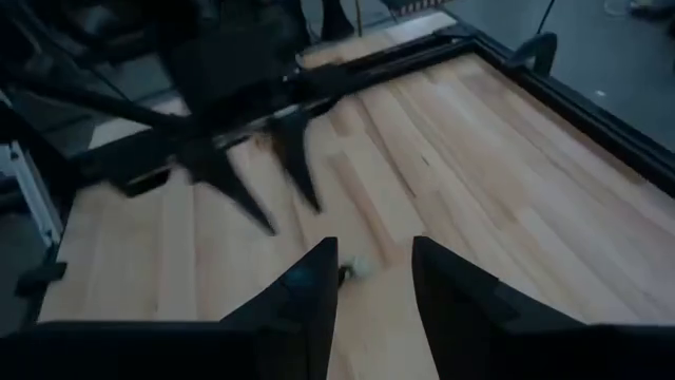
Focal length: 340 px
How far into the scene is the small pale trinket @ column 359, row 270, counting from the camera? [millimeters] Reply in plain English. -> The small pale trinket @ column 359, row 270 lies at roughly 364 millimetres from the camera.
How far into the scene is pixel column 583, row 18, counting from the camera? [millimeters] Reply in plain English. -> Pixel column 583, row 18 lies at roughly 2080 millimetres from the camera.
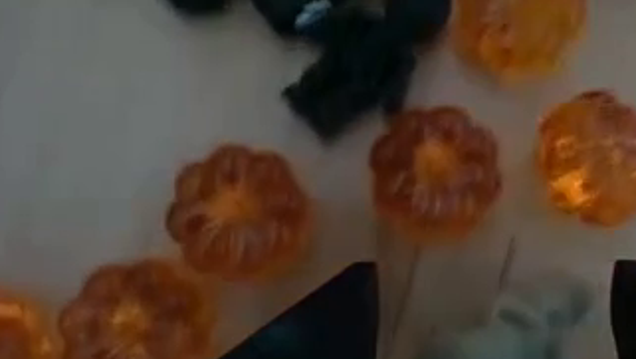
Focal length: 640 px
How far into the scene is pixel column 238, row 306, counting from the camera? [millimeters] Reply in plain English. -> Pixel column 238, row 306 lies at roughly 116 millimetres from the camera.
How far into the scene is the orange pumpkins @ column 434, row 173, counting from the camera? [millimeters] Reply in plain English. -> The orange pumpkins @ column 434, row 173 lies at roughly 110 millimetres from the camera.
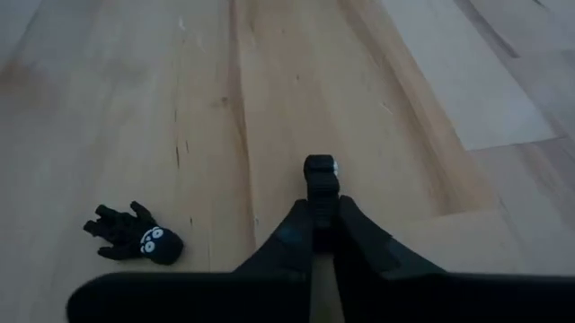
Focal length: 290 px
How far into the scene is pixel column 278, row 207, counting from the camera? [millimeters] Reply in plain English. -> Pixel column 278, row 207 lies at roughly 107 millimetres from the camera.
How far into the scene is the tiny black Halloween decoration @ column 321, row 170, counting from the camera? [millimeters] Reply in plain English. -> The tiny black Halloween decoration @ column 321, row 170 lies at roughly 103 millimetres from the camera.
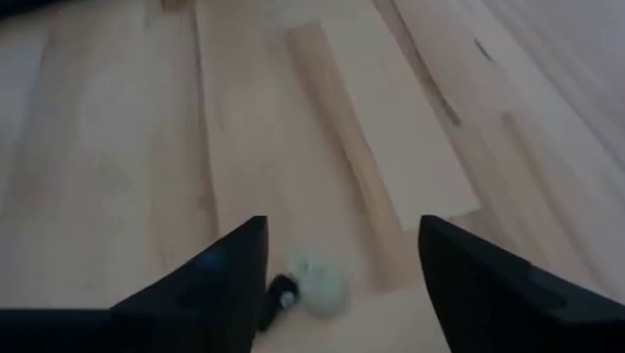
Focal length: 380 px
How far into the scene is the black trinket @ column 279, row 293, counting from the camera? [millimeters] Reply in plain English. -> The black trinket @ column 279, row 293 lies at roughly 173 millimetres from the camera.
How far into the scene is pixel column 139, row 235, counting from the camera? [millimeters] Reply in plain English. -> Pixel column 139, row 235 lies at roughly 212 millimetres from the camera.
